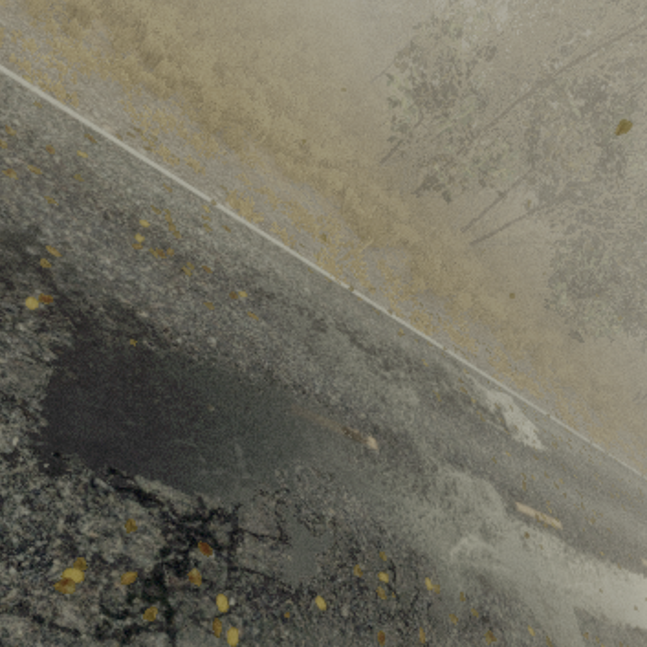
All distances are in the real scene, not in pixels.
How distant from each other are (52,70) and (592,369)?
61.9 ft

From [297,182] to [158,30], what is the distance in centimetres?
355

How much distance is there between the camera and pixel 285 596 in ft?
17.4

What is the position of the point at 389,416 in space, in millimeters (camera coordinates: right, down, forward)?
(999, 1431, 8642)

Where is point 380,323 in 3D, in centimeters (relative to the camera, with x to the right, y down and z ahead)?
(104, 6, 1065)

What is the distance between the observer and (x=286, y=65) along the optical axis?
16112mm

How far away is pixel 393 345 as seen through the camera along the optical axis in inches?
409

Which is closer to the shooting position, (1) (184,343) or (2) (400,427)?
(1) (184,343)

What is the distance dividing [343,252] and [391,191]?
5.25 m

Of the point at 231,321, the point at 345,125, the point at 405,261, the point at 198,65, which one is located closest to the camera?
the point at 231,321

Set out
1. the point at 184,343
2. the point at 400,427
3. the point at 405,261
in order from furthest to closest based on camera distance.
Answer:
the point at 405,261, the point at 400,427, the point at 184,343

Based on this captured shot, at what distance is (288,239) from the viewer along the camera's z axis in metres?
10.6

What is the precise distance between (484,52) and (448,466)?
9931 mm

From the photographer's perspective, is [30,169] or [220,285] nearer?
[30,169]

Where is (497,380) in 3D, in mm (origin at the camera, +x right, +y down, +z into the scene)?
(4011, 1357, 13305)

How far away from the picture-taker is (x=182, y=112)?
10703 mm

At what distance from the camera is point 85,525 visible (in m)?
4.48

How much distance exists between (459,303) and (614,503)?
19.9 feet

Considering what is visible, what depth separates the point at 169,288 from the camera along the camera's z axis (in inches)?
277

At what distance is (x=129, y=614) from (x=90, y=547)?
1.98 ft

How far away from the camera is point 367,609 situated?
5.91m

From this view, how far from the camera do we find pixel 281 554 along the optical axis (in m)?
5.59

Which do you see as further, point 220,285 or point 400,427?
point 400,427
